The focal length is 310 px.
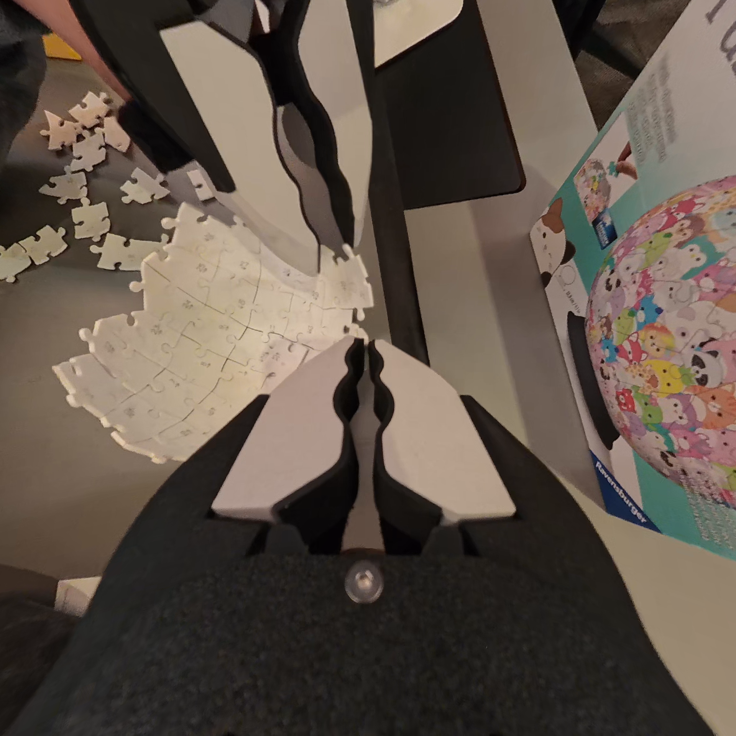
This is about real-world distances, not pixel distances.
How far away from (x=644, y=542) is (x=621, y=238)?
6.76 inches

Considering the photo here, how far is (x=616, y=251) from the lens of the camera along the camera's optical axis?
0.489 ft

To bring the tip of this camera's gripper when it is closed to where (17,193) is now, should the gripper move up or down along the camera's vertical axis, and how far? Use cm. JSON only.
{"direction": "up", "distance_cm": 13.4}

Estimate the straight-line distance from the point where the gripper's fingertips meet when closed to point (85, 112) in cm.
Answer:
34.3

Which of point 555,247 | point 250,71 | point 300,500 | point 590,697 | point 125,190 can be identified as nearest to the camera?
point 590,697

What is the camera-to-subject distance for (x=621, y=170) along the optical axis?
0.14 metres

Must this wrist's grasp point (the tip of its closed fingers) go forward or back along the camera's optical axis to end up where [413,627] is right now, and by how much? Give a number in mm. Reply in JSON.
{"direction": "back", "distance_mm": 99}

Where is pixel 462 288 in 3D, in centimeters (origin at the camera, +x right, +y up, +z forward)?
(6.7, 5.6, 21.9)

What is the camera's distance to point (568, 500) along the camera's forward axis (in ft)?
0.22

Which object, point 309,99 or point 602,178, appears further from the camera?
point 602,178

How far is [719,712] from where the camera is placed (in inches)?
6.36

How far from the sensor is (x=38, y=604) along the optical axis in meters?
0.19

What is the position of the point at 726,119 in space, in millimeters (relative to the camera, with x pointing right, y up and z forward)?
(115, 79, 99)

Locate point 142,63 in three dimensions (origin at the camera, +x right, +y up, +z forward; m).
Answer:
(-0.063, 0.085, 0.086)

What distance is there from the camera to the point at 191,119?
97 millimetres

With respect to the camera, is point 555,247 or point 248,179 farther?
point 555,247

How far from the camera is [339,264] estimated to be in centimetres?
17.3

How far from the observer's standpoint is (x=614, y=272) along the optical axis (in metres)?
0.15

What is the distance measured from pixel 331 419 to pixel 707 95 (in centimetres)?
16.3

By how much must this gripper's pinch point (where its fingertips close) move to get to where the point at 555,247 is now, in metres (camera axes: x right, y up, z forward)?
(0.119, 0.066, 0.052)

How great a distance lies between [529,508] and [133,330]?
186 mm

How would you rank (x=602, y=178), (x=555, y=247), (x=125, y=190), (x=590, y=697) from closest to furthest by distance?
(x=590, y=697) → (x=602, y=178) → (x=555, y=247) → (x=125, y=190)

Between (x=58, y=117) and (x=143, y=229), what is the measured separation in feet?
0.47

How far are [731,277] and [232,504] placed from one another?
167 millimetres

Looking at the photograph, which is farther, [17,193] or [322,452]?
[17,193]

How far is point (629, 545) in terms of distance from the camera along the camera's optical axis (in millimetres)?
180

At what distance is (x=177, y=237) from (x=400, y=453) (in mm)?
167
